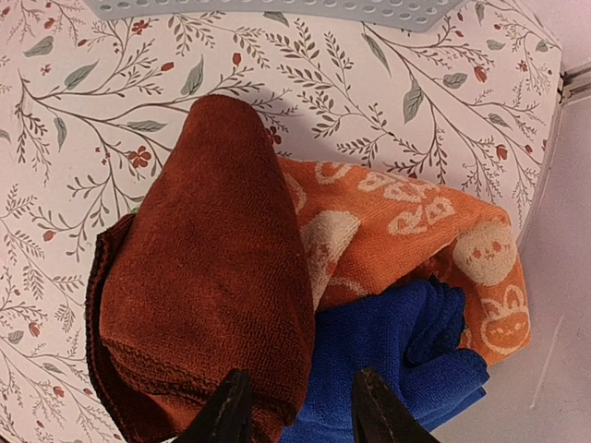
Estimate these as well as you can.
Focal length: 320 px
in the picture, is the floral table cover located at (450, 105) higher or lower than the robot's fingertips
higher

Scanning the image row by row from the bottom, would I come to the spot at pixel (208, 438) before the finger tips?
yes

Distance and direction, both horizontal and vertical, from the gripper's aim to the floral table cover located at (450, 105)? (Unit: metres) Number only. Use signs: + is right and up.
+0.13, +0.08

